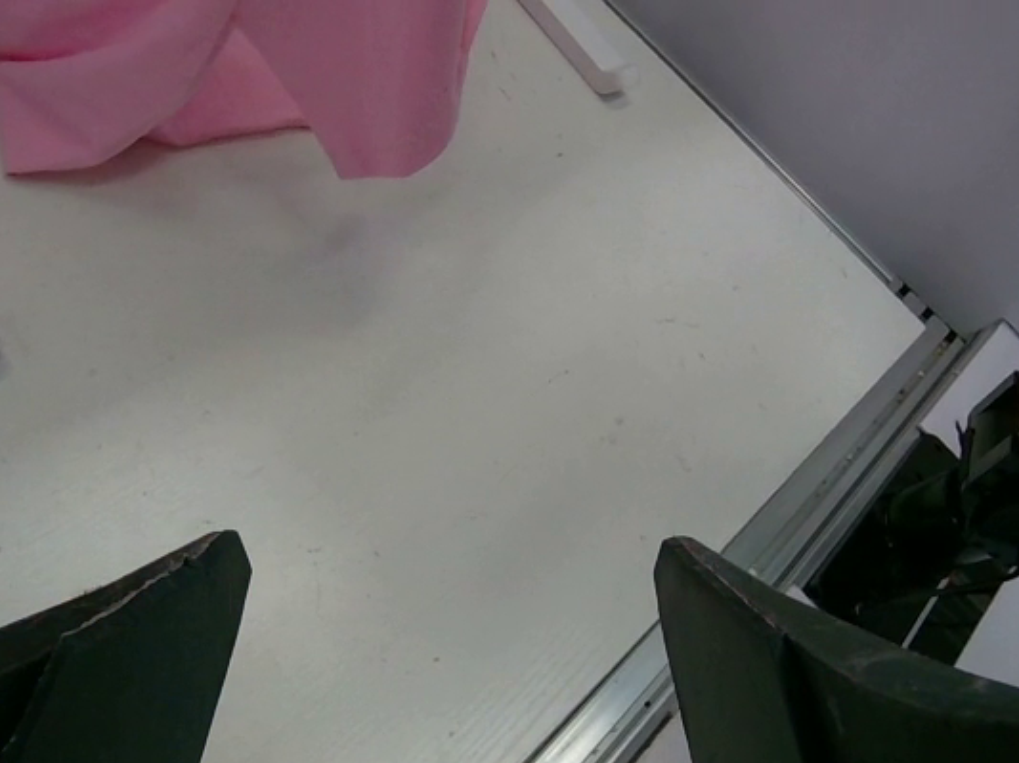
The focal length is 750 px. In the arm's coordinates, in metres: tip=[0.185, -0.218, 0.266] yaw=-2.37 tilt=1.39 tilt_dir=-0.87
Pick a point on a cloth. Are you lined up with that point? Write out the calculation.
Cloth: at (88, 77)
Spot straight below the gripper: (289, 731)
Error right in the image ≈ -0.155 m
Error up in the image ≈ 0.315 m
Image right, in the arm's axes = (cos(yaw), sin(yaw)) = (cos(-2.37), sin(-2.37)) = (-0.717, -0.697)
Image up, in the arm's axes = (-sin(yaw), cos(yaw)) = (0.697, -0.717)
Move = error right × image right + error up × image up = -0.155 × (-0.717, -0.697) + 0.315 × (0.697, -0.717) = (0.331, -0.118) m
Target = tip + move = (0.185, -0.218) + (0.331, -0.118) = (0.516, -0.336) m
Distance to move = √(0.331² + (-0.118)²) = 0.351 m
Lined up (within 0.02 m)? 0.351 ≥ 0.02, so no
